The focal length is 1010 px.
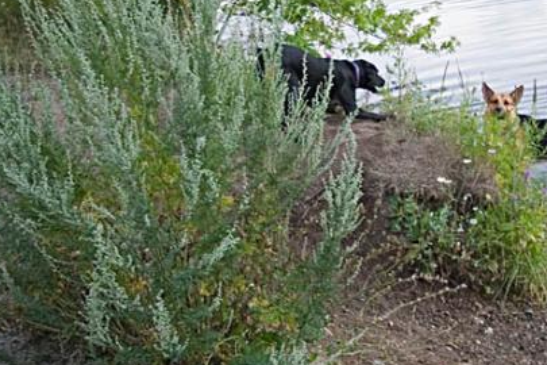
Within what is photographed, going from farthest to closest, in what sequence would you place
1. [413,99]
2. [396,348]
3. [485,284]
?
[413,99], [485,284], [396,348]

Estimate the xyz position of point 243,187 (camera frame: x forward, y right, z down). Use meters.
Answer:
(3.95, -0.11, 0.02)

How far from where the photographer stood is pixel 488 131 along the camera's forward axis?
7.14m

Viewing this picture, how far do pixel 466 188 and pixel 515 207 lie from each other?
36cm

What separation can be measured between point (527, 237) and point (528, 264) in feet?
0.58

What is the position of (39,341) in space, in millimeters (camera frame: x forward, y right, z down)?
(4110, -913, 622)

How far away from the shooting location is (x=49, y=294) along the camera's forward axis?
3.80 metres

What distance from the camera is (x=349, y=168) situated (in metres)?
3.69

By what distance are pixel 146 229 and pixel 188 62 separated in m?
0.73

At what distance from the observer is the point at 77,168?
3.93 metres

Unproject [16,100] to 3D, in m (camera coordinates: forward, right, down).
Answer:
(3.87, -0.95, -0.31)

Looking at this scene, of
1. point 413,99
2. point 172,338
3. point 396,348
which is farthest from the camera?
point 413,99

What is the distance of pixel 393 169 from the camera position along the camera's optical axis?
6.87m

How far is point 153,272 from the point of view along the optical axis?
3.51 m

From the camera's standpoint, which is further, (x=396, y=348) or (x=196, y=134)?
(x=396, y=348)

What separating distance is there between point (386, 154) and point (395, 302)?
1400 mm

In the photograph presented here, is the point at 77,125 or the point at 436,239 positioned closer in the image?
the point at 77,125

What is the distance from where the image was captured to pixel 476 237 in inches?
251

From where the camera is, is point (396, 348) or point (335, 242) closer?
point (335, 242)

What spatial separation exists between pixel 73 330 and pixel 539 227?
145 inches

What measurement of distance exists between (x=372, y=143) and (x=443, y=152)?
0.63 m

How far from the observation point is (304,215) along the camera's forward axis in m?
6.07

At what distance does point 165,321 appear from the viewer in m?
3.26
